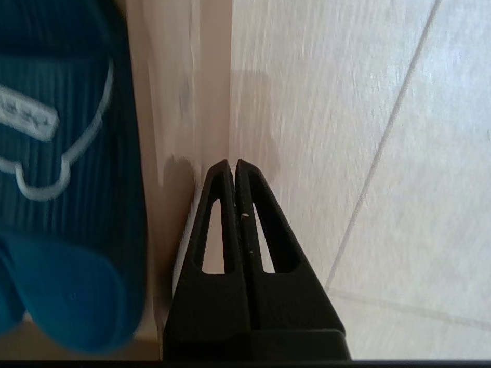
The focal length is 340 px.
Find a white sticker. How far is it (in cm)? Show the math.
Pixel: (11, 108)
Opposite edges: (12, 127), (26, 96)
Span in pixels = sqrt((26 - 12)**2 + (127 - 96)**2) = 34 px
Real span ~ 1.7 cm
Depth = focal length * real span / span in pixels = 340 * 1.7 / 34 = 17.0 cm
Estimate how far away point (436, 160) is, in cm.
17.9
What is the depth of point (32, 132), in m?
0.16
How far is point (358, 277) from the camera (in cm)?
22.3
